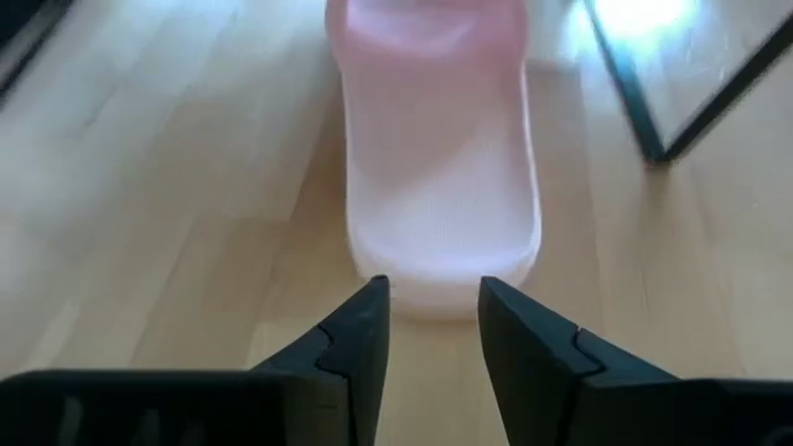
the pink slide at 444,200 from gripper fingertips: 3.2 inches
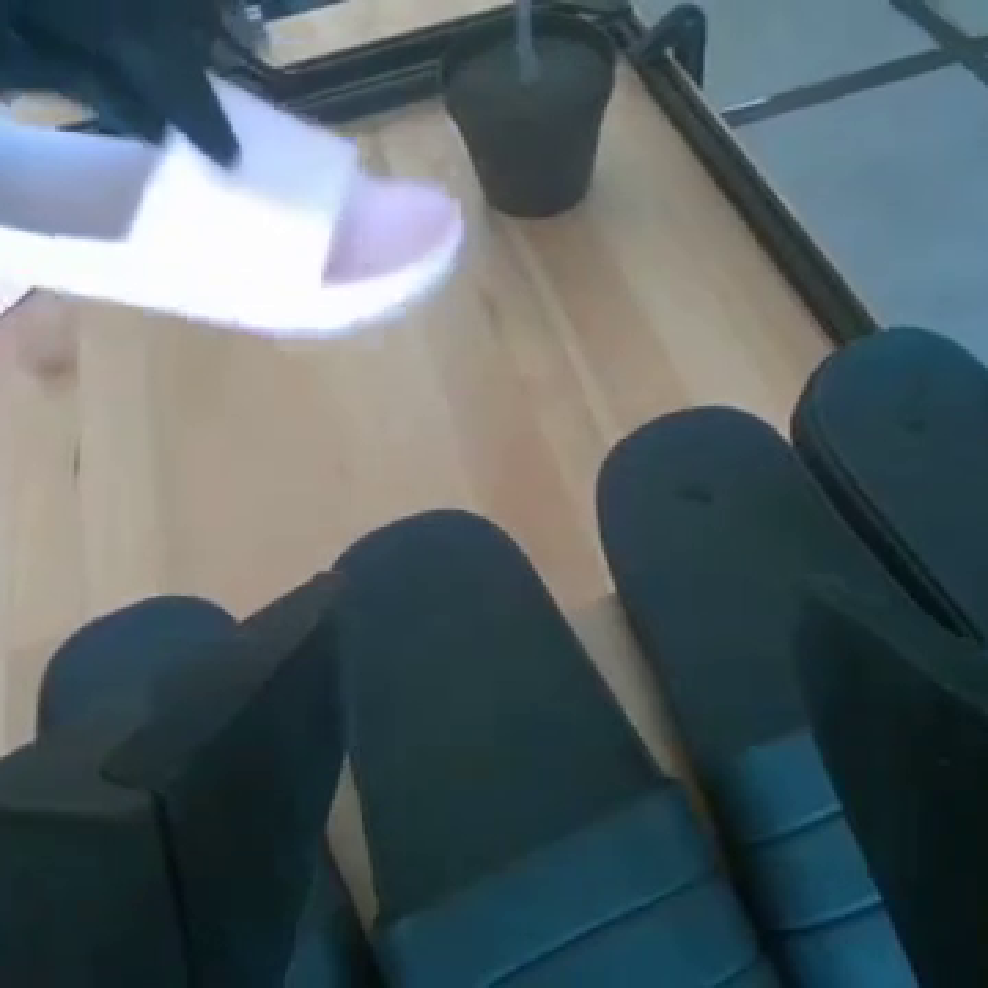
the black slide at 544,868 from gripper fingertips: 4.8 inches
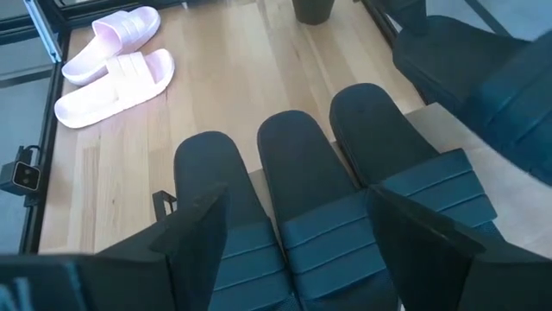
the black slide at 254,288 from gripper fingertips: 4.9 inches
